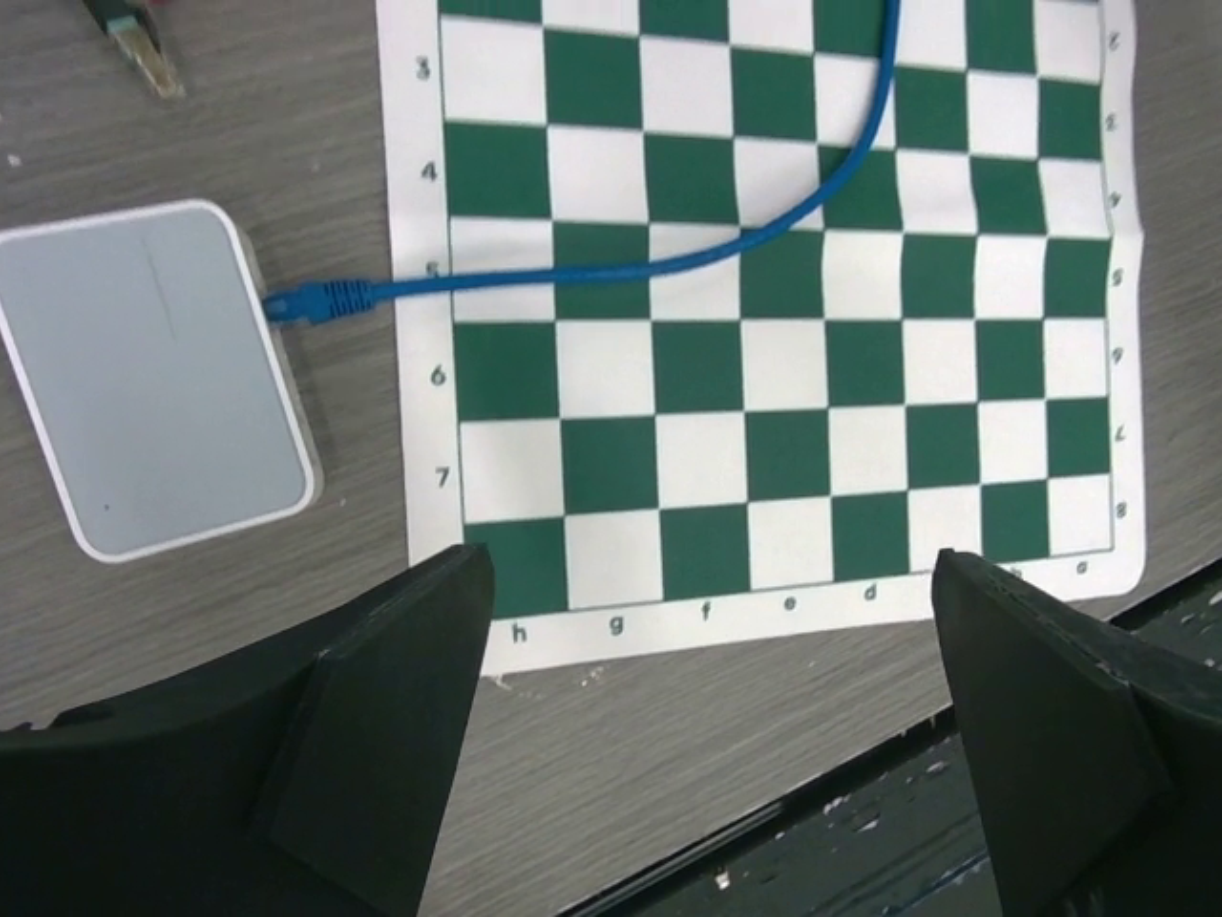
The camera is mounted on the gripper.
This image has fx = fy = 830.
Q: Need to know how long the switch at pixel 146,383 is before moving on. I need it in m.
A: 0.104 metres
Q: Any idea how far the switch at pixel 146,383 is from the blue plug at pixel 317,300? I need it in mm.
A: 56 millimetres
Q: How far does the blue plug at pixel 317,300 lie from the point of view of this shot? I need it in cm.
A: 27.4 centimetres
